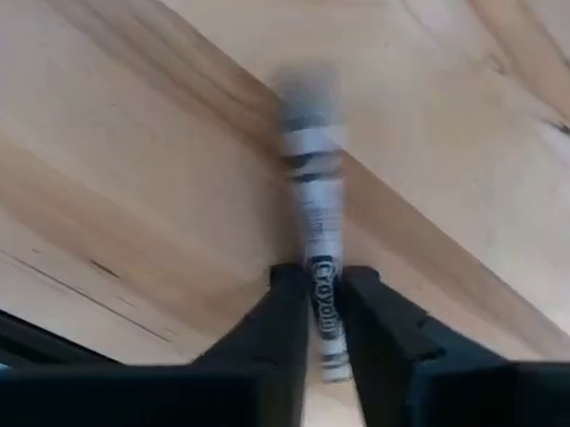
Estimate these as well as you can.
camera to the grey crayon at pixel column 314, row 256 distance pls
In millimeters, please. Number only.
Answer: 83
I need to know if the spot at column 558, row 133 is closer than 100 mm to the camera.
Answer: yes
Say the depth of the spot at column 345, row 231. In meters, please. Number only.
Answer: 0.080
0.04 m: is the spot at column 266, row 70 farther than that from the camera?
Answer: yes
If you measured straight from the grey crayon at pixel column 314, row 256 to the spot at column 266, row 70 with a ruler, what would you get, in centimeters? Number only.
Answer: 3.8
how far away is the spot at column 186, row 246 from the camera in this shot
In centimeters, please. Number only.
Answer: 8.2
